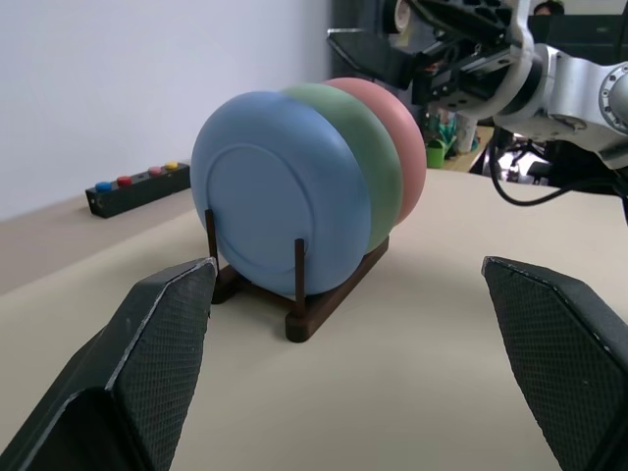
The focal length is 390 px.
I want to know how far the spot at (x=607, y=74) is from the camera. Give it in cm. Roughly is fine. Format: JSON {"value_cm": 28}
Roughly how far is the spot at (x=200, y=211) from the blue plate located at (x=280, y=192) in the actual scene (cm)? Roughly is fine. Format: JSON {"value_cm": 11}
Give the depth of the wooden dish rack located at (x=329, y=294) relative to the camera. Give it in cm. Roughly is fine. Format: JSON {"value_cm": 37}
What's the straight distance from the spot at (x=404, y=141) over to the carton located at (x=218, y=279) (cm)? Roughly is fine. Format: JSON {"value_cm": null}
